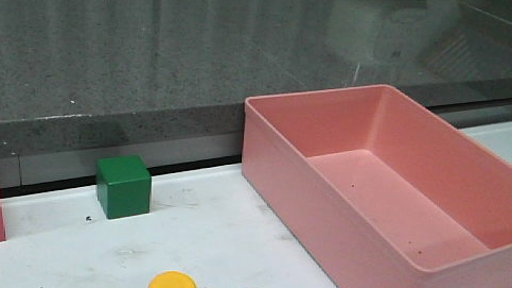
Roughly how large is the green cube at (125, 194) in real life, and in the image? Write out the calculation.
Actual span ≈ 6.7 cm
Endpoints: (120, 156), (128, 216)
Span in the image = √((128 - 120)² + (216 - 156)²) = 61 px
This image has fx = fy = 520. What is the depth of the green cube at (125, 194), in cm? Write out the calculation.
Distance = focal length · actual span / span in the image = 520 · 6.7 / 61 = 57.1 cm
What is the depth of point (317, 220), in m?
0.535
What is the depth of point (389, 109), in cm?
73.5
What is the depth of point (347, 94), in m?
0.691
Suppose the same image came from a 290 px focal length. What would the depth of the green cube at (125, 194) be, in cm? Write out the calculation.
Distance = focal length · actual span / span in the image = 290 · 6.7 / 61 = 31.9 cm
